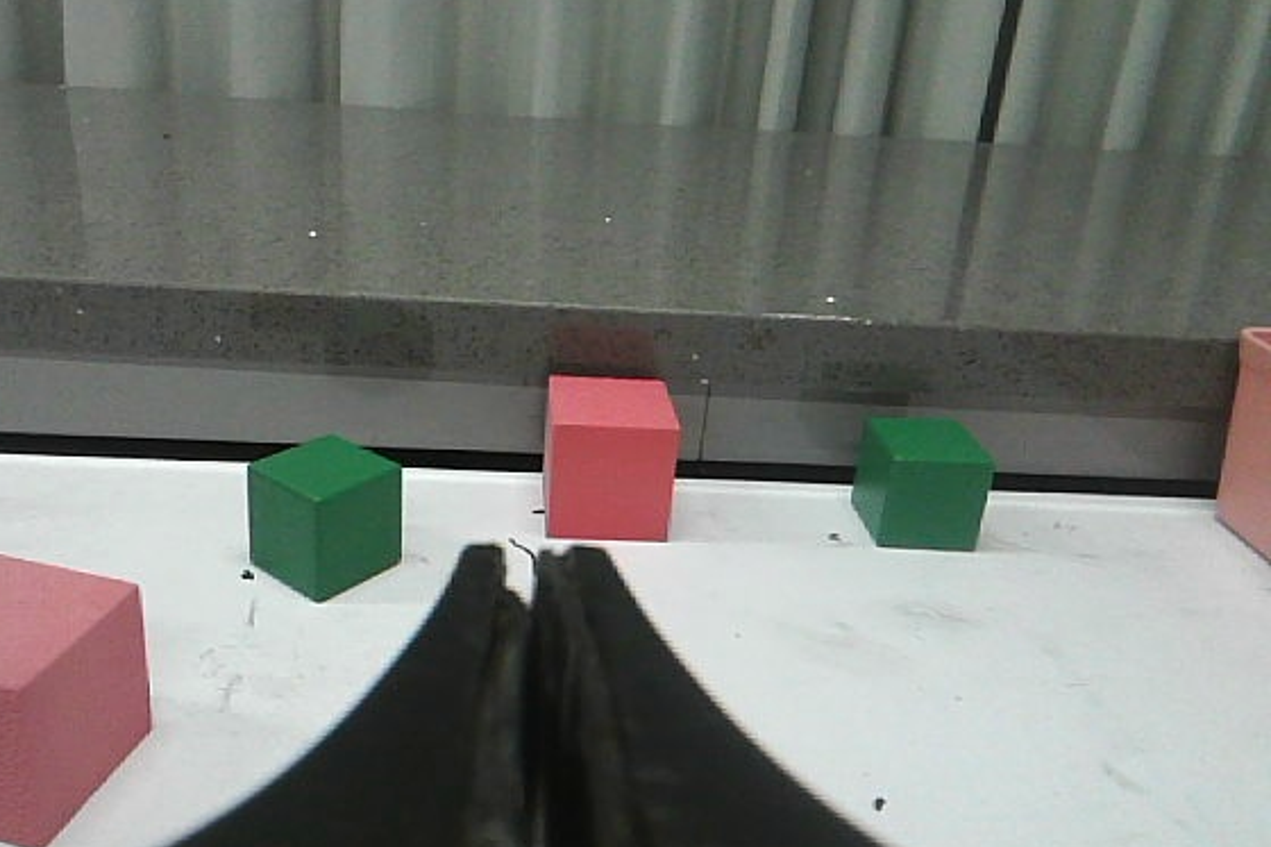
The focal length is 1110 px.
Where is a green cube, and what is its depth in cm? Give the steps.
Position in the image: (323, 514)
Edge pixels: (324, 437), (324, 600)
Size in pixels = 600 - 437 = 163 px
True size: about 7.3 cm
Distance = focal length * true size / size in pixels = 1110 * 7.3 / 163 = 49.7 cm
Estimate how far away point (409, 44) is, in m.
1.14
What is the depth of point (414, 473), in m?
0.58
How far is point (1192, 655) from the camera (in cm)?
47.3
